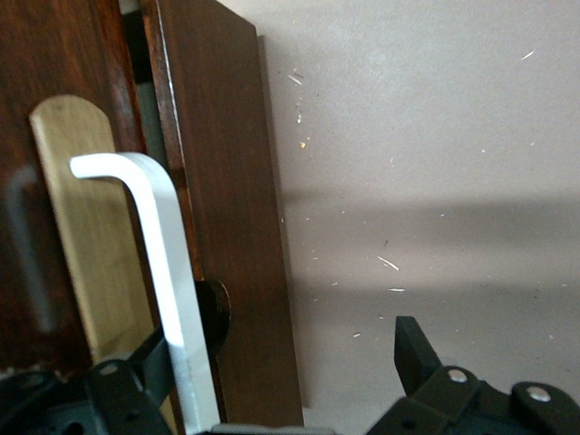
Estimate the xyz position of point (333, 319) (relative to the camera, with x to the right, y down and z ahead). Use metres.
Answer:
(0.032, 0.078, 0.278)

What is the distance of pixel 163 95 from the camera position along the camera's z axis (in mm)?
156

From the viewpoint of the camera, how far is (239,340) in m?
0.203

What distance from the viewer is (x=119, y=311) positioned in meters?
0.136

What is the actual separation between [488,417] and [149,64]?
0.180 meters

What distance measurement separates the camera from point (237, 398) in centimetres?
19.7

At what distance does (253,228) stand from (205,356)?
10.5 cm

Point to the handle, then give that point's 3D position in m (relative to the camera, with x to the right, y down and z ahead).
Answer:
(159, 264), at (-0.044, 0.014, 0.114)

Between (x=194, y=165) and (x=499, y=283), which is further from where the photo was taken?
(x=499, y=283)

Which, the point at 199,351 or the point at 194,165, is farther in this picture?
the point at 194,165

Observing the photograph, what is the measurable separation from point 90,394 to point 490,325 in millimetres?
242

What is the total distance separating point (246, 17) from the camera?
0.806ft

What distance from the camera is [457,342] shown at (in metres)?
0.250

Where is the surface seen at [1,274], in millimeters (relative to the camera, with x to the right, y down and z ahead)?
(-87, 16, 104)

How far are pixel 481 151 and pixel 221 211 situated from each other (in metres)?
0.163

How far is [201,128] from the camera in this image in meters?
0.176

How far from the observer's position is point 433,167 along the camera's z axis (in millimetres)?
228
